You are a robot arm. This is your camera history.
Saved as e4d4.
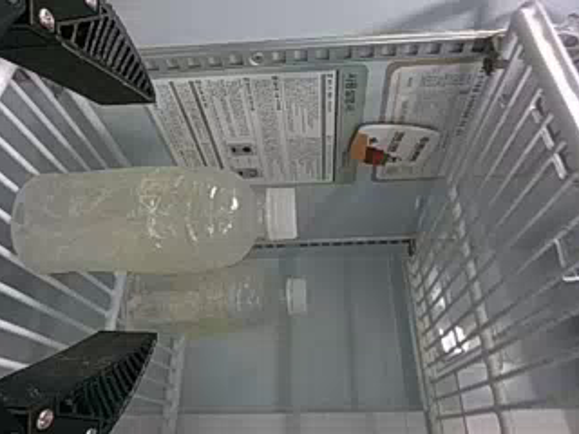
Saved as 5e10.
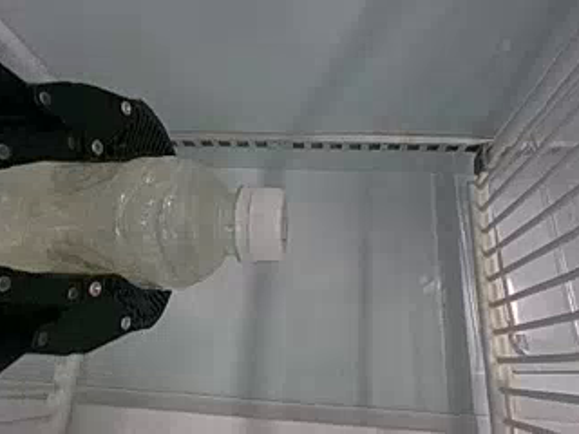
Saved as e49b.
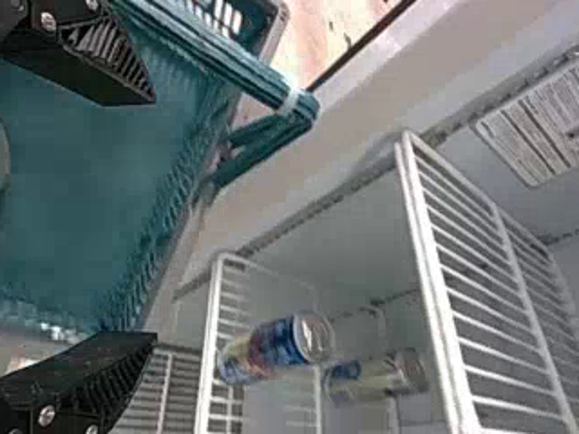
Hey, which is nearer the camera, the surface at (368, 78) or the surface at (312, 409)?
The surface at (368, 78)
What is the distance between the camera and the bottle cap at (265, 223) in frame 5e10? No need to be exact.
Roughly 151 mm
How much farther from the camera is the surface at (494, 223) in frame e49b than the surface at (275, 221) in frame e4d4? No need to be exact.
173 mm
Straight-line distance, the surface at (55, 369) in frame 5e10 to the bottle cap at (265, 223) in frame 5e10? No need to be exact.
Roughly 206 mm
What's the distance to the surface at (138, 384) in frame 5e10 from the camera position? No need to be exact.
Roughly 272 mm
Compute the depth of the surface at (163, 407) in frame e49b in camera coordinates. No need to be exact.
Roughly 817 mm
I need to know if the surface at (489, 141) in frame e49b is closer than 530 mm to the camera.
Yes
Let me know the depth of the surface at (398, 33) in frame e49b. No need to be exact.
Roughly 295 mm
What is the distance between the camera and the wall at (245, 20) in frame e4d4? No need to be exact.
Roughly 233 mm
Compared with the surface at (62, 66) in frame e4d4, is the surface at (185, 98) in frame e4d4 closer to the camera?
No
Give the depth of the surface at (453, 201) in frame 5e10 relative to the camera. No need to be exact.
Roughly 300 mm
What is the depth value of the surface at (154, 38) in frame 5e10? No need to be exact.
Roughly 212 mm
